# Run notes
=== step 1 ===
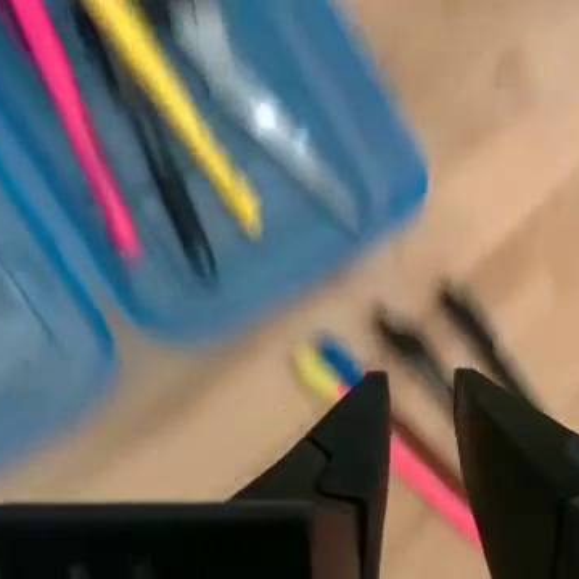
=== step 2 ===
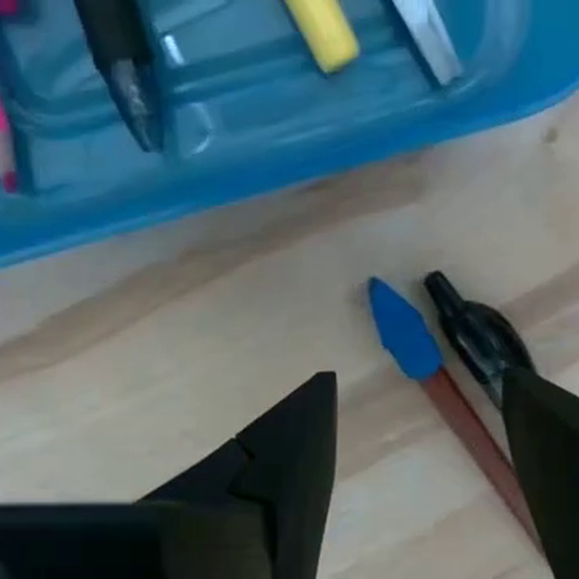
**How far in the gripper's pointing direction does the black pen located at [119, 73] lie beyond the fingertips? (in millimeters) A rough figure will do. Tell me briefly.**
Roughly 15 millimeters ahead of the tips.

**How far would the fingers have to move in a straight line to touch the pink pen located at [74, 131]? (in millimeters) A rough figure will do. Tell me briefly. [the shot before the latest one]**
Roughly 175 millimeters.

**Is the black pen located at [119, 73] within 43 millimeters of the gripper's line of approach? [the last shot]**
Nope

